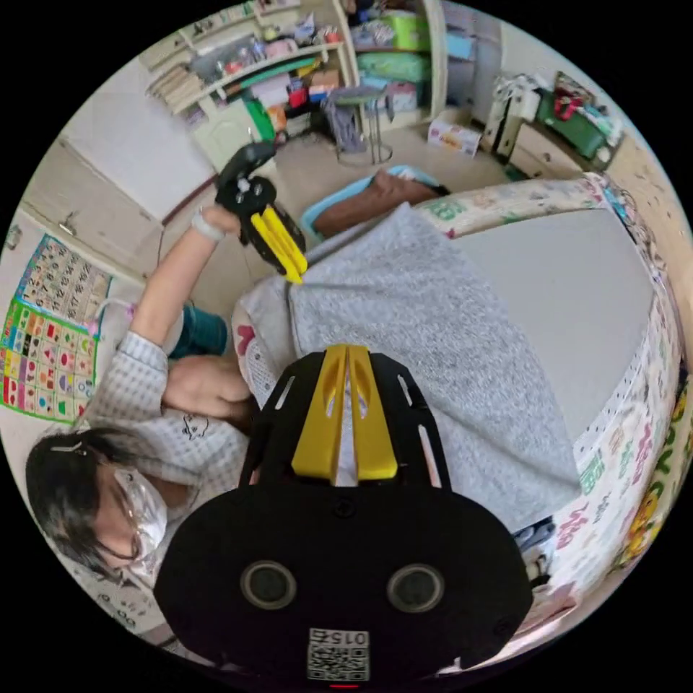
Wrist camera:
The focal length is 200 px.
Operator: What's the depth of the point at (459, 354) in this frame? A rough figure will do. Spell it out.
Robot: Twenty-eight centimetres.
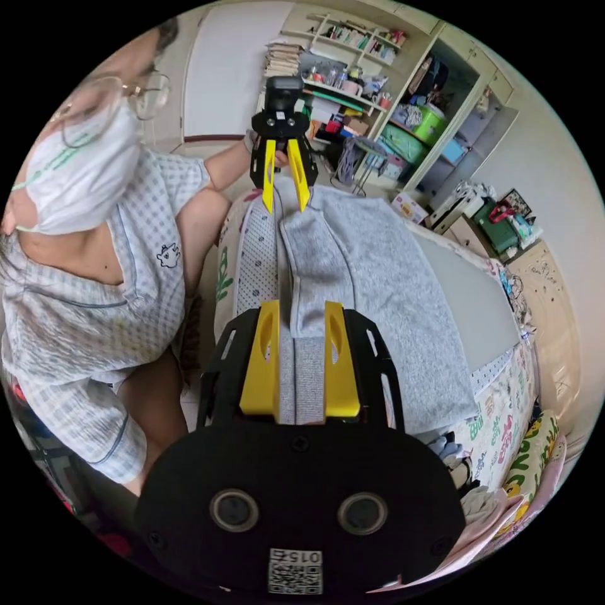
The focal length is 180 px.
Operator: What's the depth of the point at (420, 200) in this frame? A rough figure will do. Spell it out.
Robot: Two hundred thirteen centimetres.
